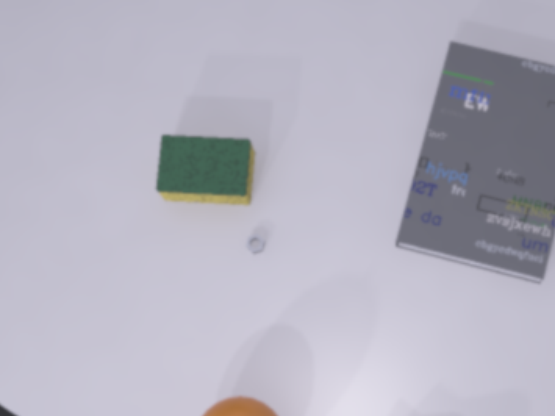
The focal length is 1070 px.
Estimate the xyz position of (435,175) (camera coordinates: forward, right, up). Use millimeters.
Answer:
(1016, 150, 31)

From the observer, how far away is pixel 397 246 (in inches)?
40.33

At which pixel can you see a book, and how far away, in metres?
(494, 161), 1.013 metres

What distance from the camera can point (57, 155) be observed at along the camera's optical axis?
3.562ft

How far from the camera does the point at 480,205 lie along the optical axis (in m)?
1.004

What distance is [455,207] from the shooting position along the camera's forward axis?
3.300 ft

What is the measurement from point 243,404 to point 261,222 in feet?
0.627

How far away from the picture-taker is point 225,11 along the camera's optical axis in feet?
3.628

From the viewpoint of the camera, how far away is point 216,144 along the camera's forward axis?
1029mm

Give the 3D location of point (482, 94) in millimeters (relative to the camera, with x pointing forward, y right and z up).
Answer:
(1031, 197, 109)

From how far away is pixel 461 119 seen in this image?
40.43 inches

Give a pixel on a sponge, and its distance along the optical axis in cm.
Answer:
[205, 169], 102.4 cm

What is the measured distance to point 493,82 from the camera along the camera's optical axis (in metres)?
1.033

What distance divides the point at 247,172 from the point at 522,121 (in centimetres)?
26.7
